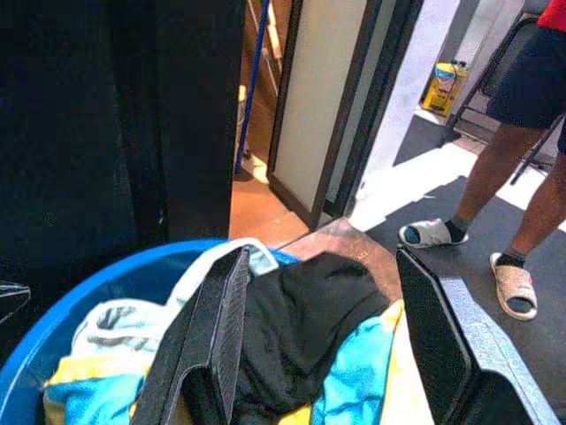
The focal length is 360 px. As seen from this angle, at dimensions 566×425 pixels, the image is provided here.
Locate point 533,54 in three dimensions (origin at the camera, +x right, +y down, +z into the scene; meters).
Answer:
(0.613, -0.377, 0.868)

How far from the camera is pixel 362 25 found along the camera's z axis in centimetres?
86.1

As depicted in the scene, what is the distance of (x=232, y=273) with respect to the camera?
0.091 m

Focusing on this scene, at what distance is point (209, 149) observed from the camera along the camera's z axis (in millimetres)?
392

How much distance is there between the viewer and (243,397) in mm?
284

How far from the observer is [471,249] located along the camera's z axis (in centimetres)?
125.8

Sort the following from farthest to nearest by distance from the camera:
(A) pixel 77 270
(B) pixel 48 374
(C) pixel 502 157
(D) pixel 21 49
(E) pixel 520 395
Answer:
(C) pixel 502 157, (A) pixel 77 270, (B) pixel 48 374, (D) pixel 21 49, (E) pixel 520 395

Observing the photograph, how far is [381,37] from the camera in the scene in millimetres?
912

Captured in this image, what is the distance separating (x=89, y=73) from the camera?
0.866 feet

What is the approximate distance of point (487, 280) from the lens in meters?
1.150

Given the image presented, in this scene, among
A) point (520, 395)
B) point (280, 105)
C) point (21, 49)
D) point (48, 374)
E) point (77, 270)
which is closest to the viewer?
point (520, 395)

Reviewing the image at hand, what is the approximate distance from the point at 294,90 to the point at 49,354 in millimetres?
1006

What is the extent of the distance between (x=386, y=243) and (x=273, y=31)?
82.0cm

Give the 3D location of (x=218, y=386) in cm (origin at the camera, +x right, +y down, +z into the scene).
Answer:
(-1.3, 3.6, 7.3)

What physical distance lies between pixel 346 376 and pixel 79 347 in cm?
21.6

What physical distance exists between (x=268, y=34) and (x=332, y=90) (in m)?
0.417

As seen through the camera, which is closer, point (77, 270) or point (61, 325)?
point (61, 325)

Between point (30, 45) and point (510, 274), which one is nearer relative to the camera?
point (30, 45)

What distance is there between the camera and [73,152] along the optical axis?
288 mm

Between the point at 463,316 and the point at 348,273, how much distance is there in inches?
10.53

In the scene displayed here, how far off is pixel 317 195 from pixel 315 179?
52mm

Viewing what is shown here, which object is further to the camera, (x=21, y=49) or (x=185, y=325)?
(x=21, y=49)

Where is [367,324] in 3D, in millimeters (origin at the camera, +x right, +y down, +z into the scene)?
(74, 100, 311)
